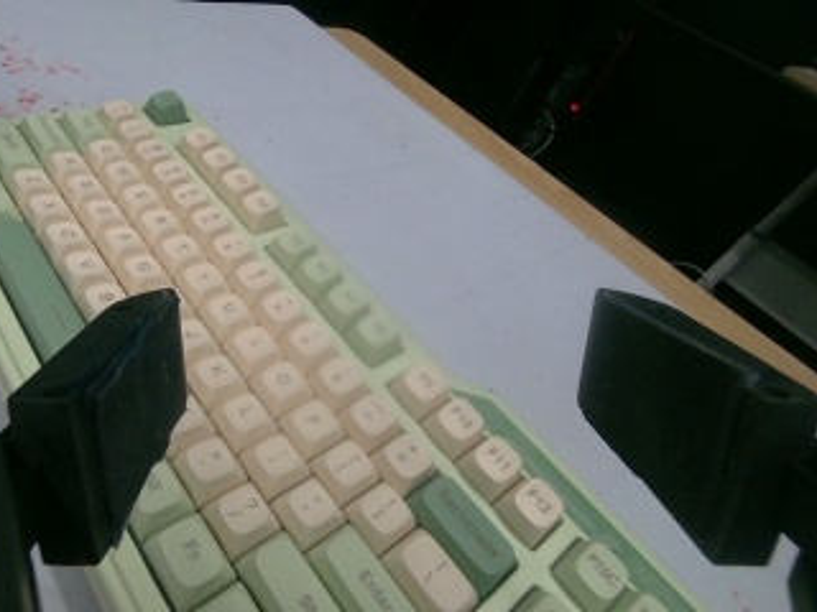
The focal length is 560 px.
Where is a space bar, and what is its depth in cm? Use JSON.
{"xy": [47, 314], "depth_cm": 19.3}
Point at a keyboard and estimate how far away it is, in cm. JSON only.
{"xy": [356, 490], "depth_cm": 17.9}
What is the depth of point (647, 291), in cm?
38.9
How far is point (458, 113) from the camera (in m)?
0.56
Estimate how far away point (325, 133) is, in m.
0.41
